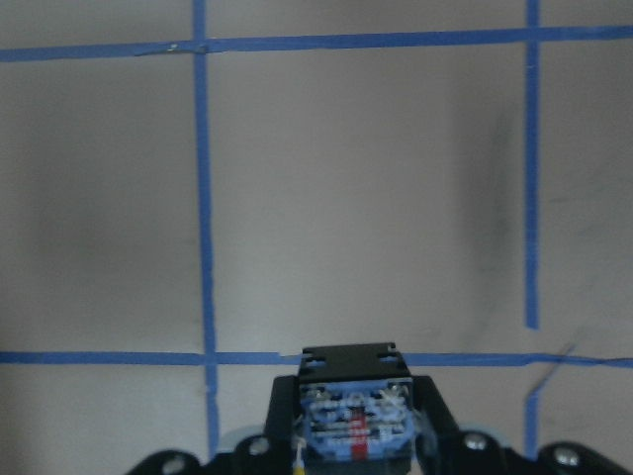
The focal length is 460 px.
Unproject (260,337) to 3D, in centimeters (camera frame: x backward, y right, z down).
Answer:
(-35.4, -4.4, 7.6)

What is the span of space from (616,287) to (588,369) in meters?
0.064

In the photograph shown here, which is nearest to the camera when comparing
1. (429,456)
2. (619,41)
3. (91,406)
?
(429,456)

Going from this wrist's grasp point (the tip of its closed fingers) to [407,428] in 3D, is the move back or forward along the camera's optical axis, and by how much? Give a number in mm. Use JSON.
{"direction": "back", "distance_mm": 27}

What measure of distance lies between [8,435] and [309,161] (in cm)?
33.2

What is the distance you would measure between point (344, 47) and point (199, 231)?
0.567 ft

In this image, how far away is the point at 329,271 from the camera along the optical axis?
1.137 ft

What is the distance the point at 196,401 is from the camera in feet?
1.183

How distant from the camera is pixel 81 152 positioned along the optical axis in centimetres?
35.0

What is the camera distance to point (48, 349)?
365 mm

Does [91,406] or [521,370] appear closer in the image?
[521,370]

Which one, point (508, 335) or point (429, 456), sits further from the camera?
point (508, 335)

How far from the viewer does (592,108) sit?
32.6 centimetres

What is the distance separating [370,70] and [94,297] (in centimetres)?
27.2

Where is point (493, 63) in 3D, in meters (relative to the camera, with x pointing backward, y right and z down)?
(-0.327, 0.125, -0.125)

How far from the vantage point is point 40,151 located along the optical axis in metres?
0.352

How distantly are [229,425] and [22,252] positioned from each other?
0.696 feet

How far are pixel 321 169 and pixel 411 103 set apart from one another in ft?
0.265

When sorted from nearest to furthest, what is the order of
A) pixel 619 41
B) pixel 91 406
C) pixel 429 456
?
pixel 429 456 → pixel 619 41 → pixel 91 406

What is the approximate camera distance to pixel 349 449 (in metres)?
0.133

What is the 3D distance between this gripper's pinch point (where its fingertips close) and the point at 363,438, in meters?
0.028

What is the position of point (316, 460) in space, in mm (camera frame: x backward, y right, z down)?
(-134, 0, 65)

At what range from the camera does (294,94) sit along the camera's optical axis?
0.337m

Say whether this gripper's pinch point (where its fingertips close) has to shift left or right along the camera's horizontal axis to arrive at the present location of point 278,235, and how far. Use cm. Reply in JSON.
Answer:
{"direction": "left", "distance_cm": 4.2}

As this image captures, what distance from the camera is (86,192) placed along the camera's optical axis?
0.353 metres

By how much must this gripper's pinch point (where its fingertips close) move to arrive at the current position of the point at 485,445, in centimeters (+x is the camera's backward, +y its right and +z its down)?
(5.0, 2.8, -0.8)

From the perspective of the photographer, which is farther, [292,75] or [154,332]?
[154,332]
